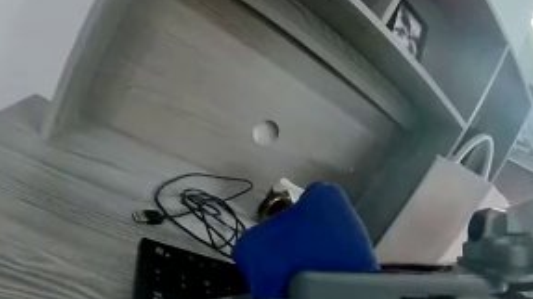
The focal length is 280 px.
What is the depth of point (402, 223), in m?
0.470
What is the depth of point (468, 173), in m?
0.401
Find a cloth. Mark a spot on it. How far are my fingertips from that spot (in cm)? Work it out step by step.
Where the fingertips would meet: at (268, 292), depth ≈ 11.0 cm
Cloth: at (307, 236), depth ≈ 16.8 cm
Forward = object depth − fingertip depth = 16.8 − 11.0 = 5.8 cm
Right of the fingertips ≈ 2.8 cm
Down from the fingertips ≈ -0.8 cm
Straight-line distance = √(forward² + right² + down²) = √(5.8² + 2.8² + (-0.8)²) = 6.5 cm
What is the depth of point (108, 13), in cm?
28.7
